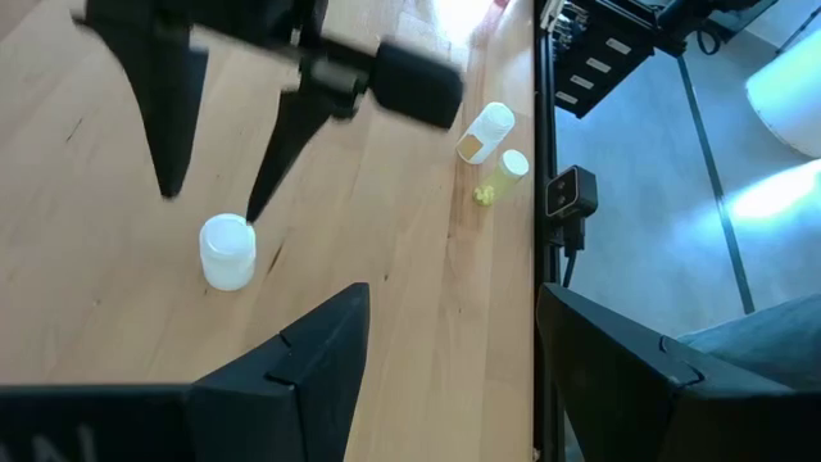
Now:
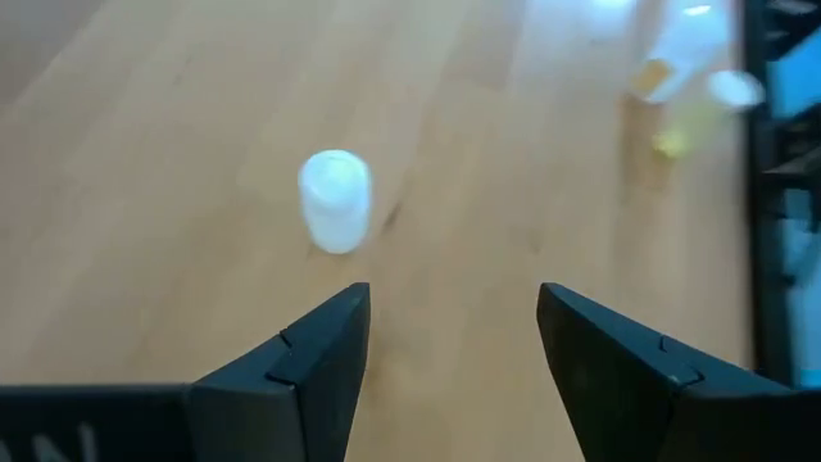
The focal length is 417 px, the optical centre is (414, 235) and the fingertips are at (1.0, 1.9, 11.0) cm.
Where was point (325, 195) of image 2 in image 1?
[221, 250]
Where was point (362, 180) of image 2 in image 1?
[252, 237]
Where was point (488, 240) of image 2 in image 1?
[352, 273]
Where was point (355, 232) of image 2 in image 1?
[246, 274]
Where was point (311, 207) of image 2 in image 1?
[208, 258]
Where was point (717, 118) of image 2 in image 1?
[508, 181]
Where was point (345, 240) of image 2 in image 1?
[237, 281]
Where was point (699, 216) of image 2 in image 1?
[503, 247]
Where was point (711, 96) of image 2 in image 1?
[503, 167]
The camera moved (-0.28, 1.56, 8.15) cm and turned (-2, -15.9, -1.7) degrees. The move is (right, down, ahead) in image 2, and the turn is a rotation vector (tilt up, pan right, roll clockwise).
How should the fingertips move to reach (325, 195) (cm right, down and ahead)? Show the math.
Same point in image 1: (221, 250)
Lens distortion: small
Corrected for the turn = (221, 250) rotated by (2, 15.9, 1.7) degrees = (348, 231)
Parallax in y = 231 - 195 = 36 px
Pixels from centre = 231 - 235 = -4 px
Depth = (focal length * move down - pixels from centre * move ahead) / parallax = (417 * 1.56 - (-4) * 8.15) / 36 = (650.52 - (-32.6)) / 36 = 683.12 / 36 = 19.0 cm
Right of the camera = (x - centre x) * depth / focal length = (325 - 414) * 19.0 / 417 = -4.1 cm
Down from the camera = (y - centre y) * depth / focal length = (195 - 235) * 19.0 / 417 = -1.8 cm
Offset = (right, down, depth) - fingertips = (-4.1, -1.8, 19.0) - (1.0, 1.9, 11.0) = (-5.1, -3.7, 8.0) cm
Between the fingers? no
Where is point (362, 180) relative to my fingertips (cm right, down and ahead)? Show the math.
Same point in image 1: (252, 237)
Lens distortion: small
Corrected for the turn = (252, 237) rotated by (2, 15.9, 1.7) degrees = (375, 220)
Parallax in y = 220 - 180 = 40 px
Pixels from centre = 220 - 235 = -15 px
Depth = (focal length * move down - pixels from centre * move ahead) / parallax = (417 * 1.56 - (-15) * 8.15) / 40 = (650.52 - (-122.25)) / 40 = 772.77 / 40 = 19.3 cm
Right of the camera = (x - centre x) * depth / focal length = (362 - 414) * 19.3 / 417 = -2.4 cm
Down from the camera = (y - centre y) * depth / focal length = (180 - 235) * 19.3 / 417 = -2.5 cm
Offset = (right, down, depth) - fingertips = (-2.4, -2.5, 19.3) - (1.0, 1.9, 11.0) = (-3.4, -4.4, 8.3) cm
Between the fingers? no
